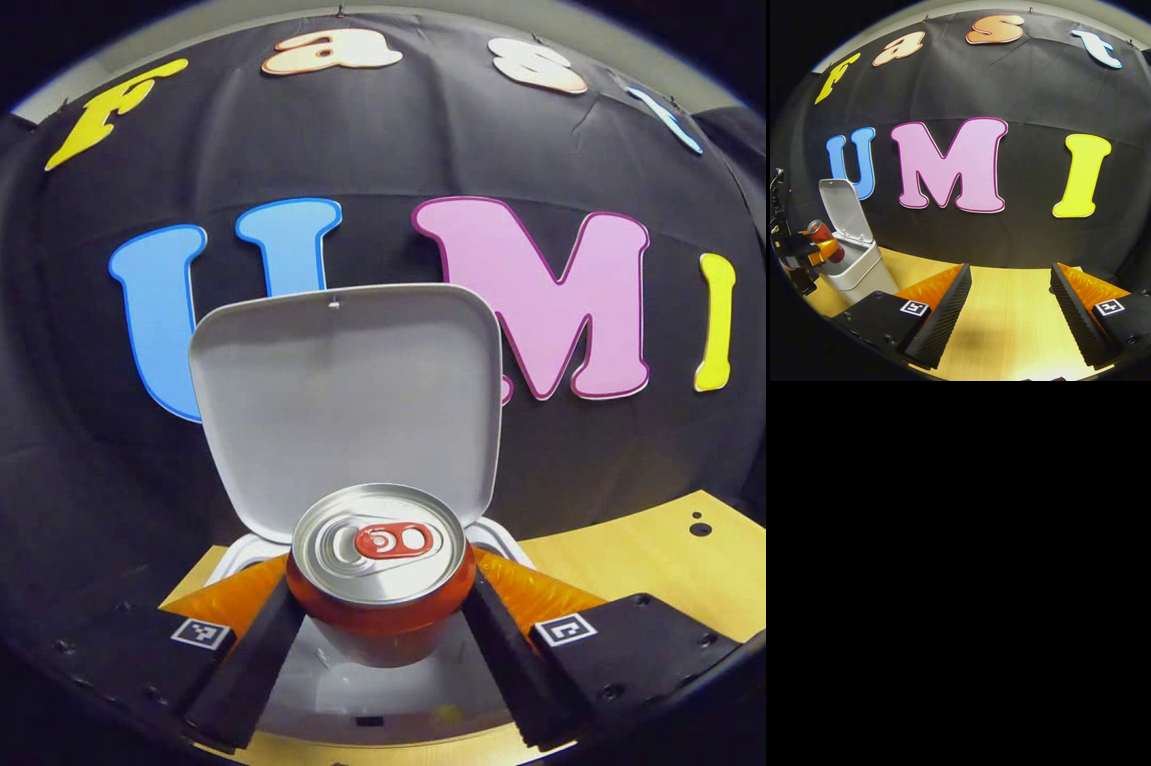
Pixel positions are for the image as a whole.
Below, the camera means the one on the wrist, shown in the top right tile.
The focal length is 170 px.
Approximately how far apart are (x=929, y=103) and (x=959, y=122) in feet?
0.408

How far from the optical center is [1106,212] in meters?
0.412

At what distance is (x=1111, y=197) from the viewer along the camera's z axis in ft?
1.277

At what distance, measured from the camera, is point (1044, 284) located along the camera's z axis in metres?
0.493

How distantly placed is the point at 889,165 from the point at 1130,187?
0.836 metres

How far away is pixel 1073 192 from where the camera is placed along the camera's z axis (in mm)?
422

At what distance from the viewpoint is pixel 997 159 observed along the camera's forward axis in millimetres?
443

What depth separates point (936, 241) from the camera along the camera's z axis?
0.639 m

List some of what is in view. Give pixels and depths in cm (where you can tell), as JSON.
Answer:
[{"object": "can", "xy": [824, 238]}, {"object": "wooden table", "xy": [1004, 322], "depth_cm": 35.4}, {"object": "bin", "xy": [859, 267]}]

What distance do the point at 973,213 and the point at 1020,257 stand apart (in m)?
0.284

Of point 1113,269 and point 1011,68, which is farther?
point 1113,269

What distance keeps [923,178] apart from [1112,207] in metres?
0.646

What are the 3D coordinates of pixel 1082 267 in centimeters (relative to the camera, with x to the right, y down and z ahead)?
(51.0, 39.3, 52.3)

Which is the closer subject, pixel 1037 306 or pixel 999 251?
pixel 1037 306

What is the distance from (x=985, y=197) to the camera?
49.3 cm

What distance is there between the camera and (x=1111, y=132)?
1.062 ft

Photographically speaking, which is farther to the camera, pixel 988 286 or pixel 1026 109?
pixel 988 286

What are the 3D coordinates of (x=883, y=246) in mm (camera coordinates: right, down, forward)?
(-434, 321, 793)
